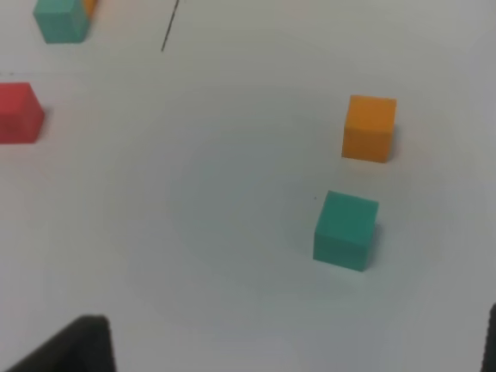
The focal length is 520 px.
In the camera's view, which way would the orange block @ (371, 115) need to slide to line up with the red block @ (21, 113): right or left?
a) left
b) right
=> a
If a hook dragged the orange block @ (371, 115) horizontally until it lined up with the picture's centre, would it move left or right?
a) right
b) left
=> b
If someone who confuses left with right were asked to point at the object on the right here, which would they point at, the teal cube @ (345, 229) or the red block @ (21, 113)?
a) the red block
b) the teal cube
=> a
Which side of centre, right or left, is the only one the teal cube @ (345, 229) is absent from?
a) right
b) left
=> b
